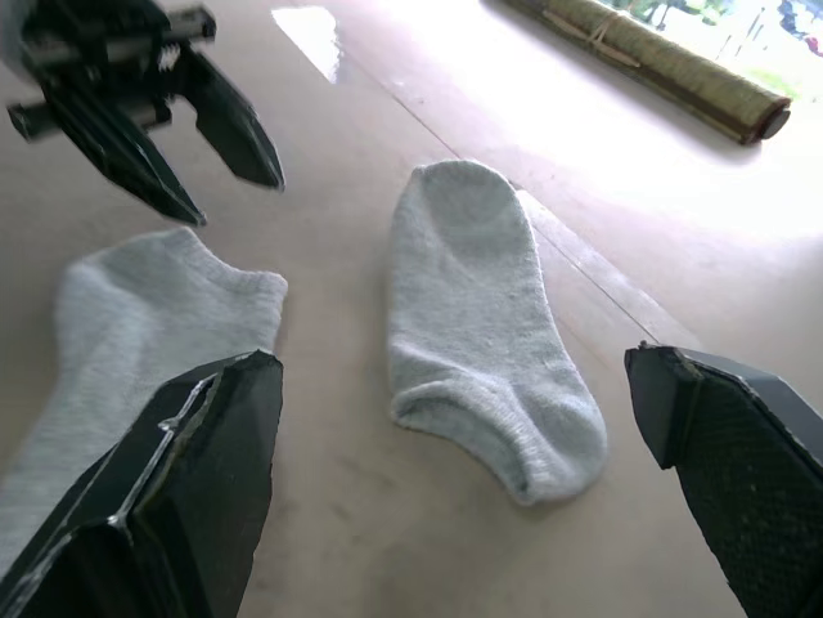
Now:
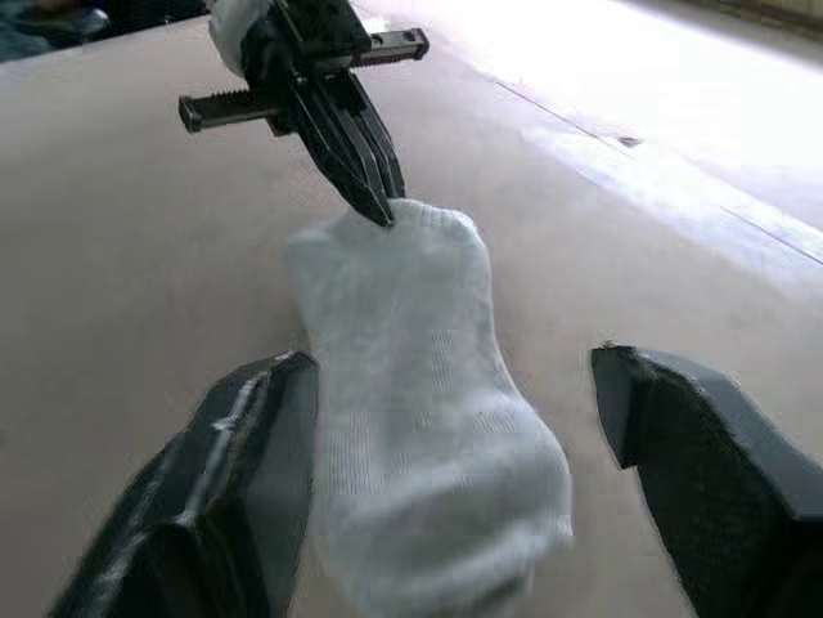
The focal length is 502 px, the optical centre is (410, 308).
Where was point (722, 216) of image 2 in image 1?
[576, 277]
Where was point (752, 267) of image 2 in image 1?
[592, 335]
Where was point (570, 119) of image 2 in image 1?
[457, 150]
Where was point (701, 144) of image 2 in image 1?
[576, 199]
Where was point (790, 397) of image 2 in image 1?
[590, 483]
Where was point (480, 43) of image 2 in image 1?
[391, 54]
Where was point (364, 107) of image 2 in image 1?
[206, 106]
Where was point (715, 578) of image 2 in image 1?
on the gripper
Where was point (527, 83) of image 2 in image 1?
[426, 105]
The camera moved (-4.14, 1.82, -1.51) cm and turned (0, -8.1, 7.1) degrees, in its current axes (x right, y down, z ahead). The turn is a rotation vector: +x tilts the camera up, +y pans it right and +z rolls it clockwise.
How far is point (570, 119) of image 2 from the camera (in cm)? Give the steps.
In image 1: (457, 150)
Lens distortion: small
Corrected for the turn = (457, 150) rotated by (0, 8.1, -7.1) degrees = (509, 138)
Parallax in x = 509 - 570 = -61 px
Pixels from centre = 509 - 410 = 99 px
Depth = (focal length × move right - pixels from centre × move ahead) / parallax = (502 × (-4.14) - 99 × (-1.51)) / (-61) = (-2078.28 - (-149.49)) / (-61) = -1928.79 / (-61) = 31.6 cm
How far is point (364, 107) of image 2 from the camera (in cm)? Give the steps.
In image 1: (206, 106)
Lens distortion: small
Corrected for the turn = (206, 106) rotated by (0, 8.1, -7.1) degrees = (263, 137)
Parallax in x = 263 - 364 = -101 px
Pixels from centre = 263 - 410 = -147 px
Depth = (focal length × move right - pixels from centre × move ahead) / parallax = (502 × (-4.14) - (-147) × (-1.51)) / (-101) = (-2078.28 - 221.97) / (-101) = -2300.25 / (-101) = 22.8 cm
